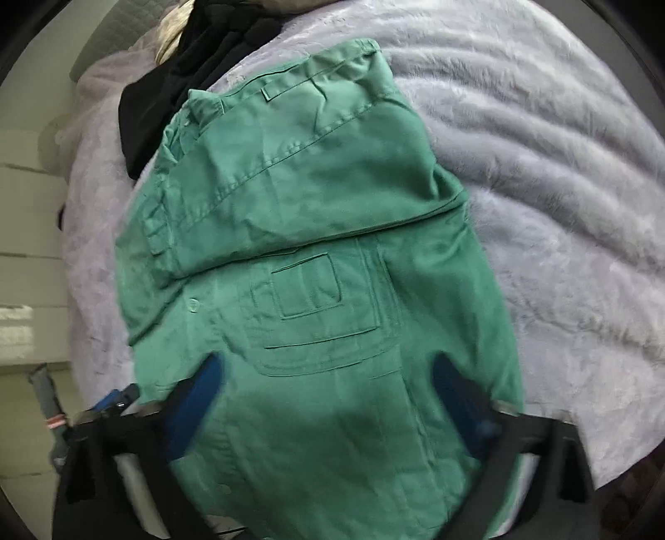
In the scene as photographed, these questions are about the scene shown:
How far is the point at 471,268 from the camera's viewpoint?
0.524ft

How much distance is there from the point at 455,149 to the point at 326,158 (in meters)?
0.116

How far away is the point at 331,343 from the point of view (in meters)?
0.205

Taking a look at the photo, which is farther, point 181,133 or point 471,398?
point 181,133

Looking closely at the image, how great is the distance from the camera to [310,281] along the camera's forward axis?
22.2 centimetres

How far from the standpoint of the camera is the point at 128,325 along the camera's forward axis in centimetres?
38.8

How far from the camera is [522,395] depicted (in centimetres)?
13.3

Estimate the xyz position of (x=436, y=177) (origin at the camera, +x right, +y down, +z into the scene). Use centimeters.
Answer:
(8.7, -8.3, 17.7)

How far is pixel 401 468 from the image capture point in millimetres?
152

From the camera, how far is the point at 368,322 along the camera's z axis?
19.4 cm

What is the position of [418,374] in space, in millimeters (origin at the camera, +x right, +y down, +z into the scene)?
(66, 66, 166)

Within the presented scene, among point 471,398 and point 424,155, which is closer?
point 471,398

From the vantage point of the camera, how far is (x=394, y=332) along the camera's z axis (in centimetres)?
18.3

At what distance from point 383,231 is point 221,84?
39.4 cm

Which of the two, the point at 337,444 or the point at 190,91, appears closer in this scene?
the point at 337,444

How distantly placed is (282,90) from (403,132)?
6.53 inches

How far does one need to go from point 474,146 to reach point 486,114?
4.3 cm
